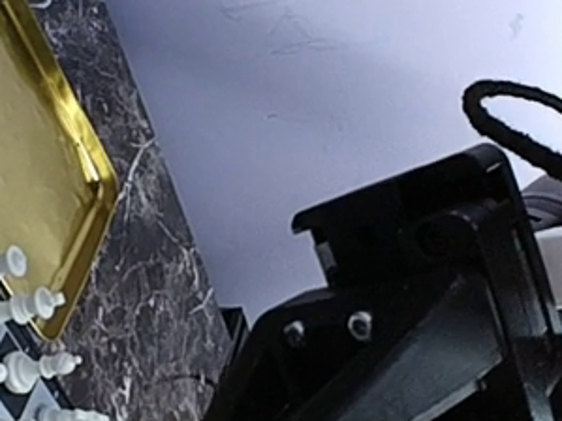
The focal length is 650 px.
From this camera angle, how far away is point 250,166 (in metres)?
0.70

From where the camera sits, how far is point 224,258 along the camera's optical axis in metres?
0.74

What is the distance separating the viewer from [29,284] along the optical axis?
330mm

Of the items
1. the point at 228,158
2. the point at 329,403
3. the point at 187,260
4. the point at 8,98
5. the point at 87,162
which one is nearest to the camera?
the point at 329,403

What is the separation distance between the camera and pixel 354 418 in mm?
108

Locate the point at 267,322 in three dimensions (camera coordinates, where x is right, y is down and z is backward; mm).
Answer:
(-3, 27, -158)

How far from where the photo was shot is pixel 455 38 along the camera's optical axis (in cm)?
64.8

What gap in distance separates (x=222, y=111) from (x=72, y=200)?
0.31 m

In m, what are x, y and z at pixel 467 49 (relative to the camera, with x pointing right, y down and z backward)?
(0.200, -0.165, -0.650)

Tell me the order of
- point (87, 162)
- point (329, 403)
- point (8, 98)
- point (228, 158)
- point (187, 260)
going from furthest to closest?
point (228, 158), point (187, 260), point (87, 162), point (8, 98), point (329, 403)

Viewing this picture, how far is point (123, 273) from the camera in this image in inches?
18.15

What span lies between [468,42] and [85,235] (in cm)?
45.0

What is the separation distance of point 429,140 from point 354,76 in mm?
106

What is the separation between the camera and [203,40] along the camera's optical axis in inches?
26.06

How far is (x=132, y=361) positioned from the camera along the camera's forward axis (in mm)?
435

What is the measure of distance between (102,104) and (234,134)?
0.685ft

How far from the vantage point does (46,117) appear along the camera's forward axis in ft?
1.29

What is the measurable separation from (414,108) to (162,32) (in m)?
0.28

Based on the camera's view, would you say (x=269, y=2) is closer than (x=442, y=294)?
No

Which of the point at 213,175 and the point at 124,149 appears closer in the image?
the point at 124,149

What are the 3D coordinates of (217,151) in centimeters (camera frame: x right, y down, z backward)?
(-6.9, -6.4, -69.9)

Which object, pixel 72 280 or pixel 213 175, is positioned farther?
pixel 213 175

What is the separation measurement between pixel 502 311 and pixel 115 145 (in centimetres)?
43.1
